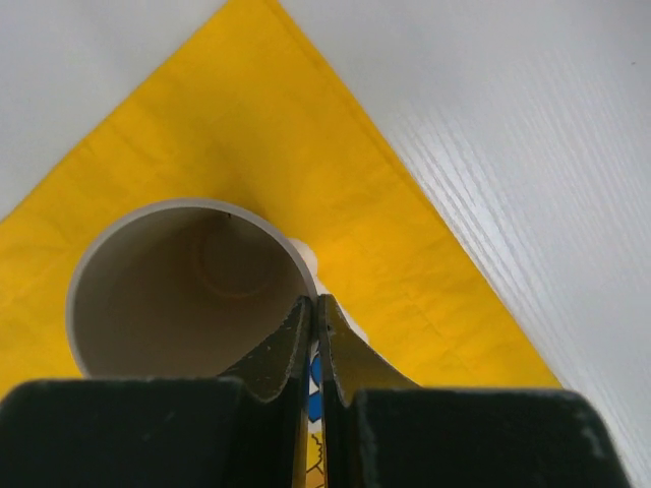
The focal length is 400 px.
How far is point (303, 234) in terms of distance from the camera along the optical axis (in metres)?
0.26

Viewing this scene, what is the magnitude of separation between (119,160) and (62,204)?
0.05 meters

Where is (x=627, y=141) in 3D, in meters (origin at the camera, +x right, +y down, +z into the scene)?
(0.183, -0.064, 0.239)

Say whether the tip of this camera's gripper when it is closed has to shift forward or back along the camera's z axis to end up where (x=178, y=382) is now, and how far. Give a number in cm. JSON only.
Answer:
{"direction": "back", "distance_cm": 11.5}

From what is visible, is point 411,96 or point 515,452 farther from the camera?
point 411,96

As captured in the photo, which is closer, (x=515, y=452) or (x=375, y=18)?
(x=515, y=452)

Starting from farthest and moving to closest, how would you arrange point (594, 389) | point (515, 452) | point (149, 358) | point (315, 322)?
1. point (594, 389)
2. point (149, 358)
3. point (315, 322)
4. point (515, 452)

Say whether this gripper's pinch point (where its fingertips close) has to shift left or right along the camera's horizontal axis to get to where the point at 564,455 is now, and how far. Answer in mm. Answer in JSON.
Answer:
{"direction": "right", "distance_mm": 22}

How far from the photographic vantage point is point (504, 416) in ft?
0.11

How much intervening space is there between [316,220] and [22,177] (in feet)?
0.64

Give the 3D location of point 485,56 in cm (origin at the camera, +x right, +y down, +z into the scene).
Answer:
(9.4, -11.2, 23.1)

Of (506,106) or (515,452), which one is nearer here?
(515,452)

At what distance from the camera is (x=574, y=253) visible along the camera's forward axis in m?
0.26

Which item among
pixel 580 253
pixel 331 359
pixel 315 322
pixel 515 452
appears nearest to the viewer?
pixel 515 452

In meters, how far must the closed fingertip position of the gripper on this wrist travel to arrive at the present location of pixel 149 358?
0.07

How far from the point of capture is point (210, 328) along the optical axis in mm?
204

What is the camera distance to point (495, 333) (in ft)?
0.89

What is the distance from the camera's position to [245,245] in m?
0.24

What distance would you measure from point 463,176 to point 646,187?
0.11 m

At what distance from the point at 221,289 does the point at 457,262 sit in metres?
0.15

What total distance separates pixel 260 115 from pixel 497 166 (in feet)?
0.49

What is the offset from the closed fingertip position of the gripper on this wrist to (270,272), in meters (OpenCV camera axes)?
(-0.030, -0.005, 0.095)

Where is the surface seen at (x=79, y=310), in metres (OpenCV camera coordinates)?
(-0.087, 0.022, 0.140)

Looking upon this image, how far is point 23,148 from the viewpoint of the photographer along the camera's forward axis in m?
0.26

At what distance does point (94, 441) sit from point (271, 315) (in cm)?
18.3

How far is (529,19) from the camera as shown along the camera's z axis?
226 millimetres

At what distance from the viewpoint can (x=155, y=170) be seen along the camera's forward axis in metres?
0.25
